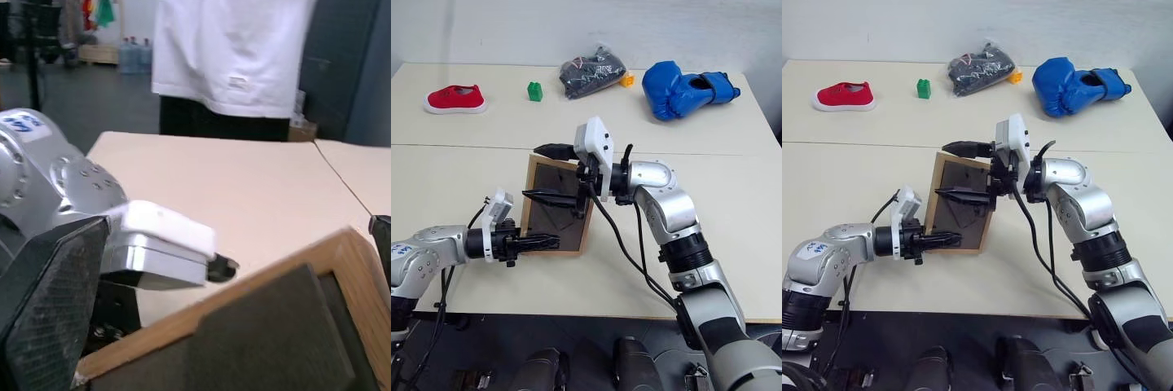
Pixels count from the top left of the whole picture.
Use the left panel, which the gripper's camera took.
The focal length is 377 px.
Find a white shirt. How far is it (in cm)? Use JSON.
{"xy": [239, 38], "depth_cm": 79.3}
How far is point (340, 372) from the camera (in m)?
0.078
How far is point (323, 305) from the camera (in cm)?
9.0
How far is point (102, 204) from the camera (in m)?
0.222
